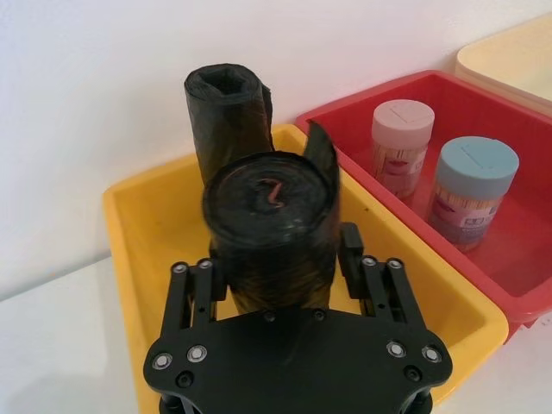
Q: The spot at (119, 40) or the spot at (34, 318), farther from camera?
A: The spot at (34, 318)
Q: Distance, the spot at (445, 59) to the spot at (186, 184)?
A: About 33.3 cm
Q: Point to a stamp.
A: I can't see the stamp here.
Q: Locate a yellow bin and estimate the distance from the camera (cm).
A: (147, 224), 28.2 cm
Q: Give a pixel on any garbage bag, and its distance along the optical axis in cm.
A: (272, 220), 11.7 cm
